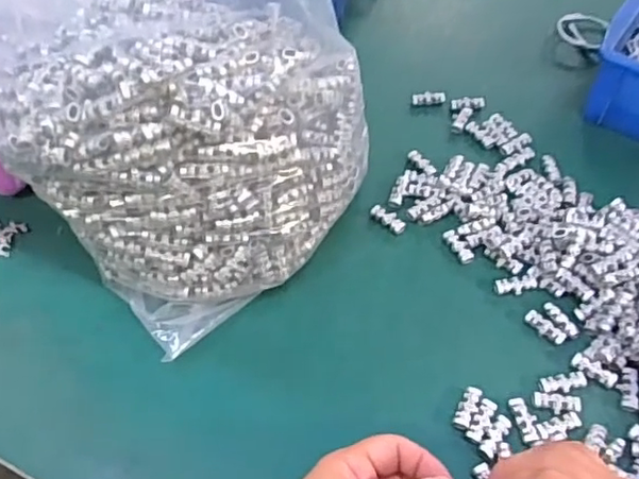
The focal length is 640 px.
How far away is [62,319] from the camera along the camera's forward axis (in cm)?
44.9

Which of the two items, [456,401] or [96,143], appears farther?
[456,401]

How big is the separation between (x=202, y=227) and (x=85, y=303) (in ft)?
0.386

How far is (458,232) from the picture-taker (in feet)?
1.645

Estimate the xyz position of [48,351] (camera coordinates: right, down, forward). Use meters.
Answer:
(-0.190, 0.079, 0.434)

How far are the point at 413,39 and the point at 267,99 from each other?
1.080 feet

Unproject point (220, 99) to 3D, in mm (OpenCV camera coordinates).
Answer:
(-57, -79, 366)

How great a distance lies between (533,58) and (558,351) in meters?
0.324

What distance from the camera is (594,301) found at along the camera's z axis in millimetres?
456

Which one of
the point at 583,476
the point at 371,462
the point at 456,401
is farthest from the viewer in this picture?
the point at 456,401

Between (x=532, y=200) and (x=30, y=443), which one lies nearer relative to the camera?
(x=30, y=443)

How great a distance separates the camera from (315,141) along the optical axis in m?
0.425

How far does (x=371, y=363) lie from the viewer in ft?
1.417

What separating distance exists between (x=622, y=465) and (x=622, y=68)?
0.322 meters

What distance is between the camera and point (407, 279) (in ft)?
1.575

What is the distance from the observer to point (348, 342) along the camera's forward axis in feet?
1.454

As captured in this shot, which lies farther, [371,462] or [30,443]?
[30,443]

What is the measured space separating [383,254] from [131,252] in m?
0.190

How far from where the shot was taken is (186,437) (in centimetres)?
40.2

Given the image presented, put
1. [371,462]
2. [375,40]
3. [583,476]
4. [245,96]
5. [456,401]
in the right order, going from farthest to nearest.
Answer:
[375,40]
[456,401]
[245,96]
[371,462]
[583,476]

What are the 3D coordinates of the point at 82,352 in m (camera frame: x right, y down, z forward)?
(-0.166, 0.079, 0.434)

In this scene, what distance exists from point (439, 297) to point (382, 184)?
0.117 meters

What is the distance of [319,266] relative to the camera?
487 mm
